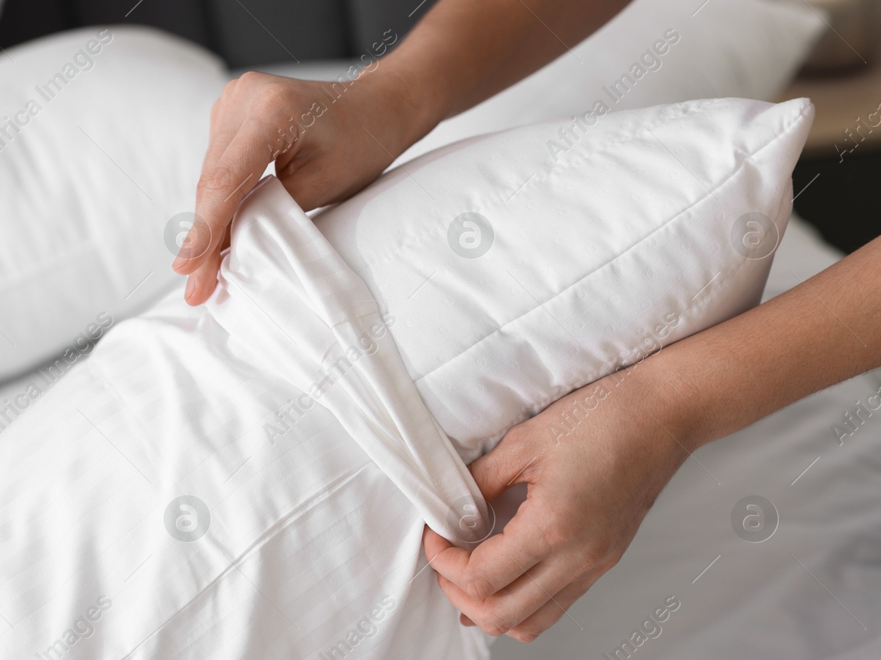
Could you figure out which of the spot at pixel (822, 551) and the spot at pixel (645, 477) is farther away? -> That would be the spot at pixel (822, 551).
How far apart are the spot at pixel (183, 576) and the white pillow at (571, 249) in real space, point to point, in m? -> Looks like 0.308 m.
Where along the depth axis is the white pillow at (571, 249), counting from the camera, in m? -> Estimated at 0.575 m.
Guess how far the spot at pixel (142, 427) is from the lens. (Unit: m) -> The depth is 0.586 m.
what is distance of the spot at pixel (183, 576) to the camera
(Unit: m) -> Maybe 0.545 m.
Please compute the straight-line distance between the spot at pixel (822, 551) and the spot at pixel (645, 477). (Unit: m) -> ~0.317 m
